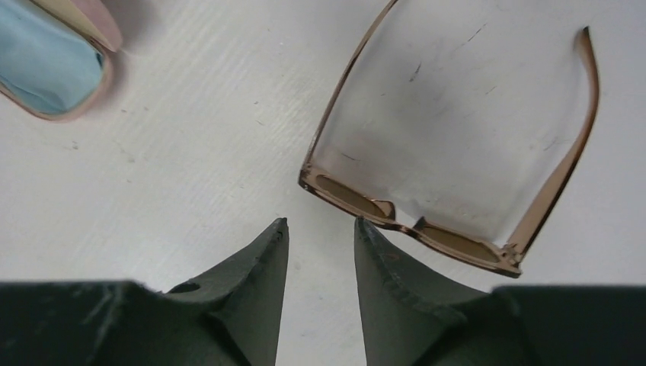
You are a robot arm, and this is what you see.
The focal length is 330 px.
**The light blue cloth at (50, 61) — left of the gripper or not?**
Yes

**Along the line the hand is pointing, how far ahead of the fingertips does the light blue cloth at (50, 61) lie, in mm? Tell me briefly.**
115 millimetres ahead.

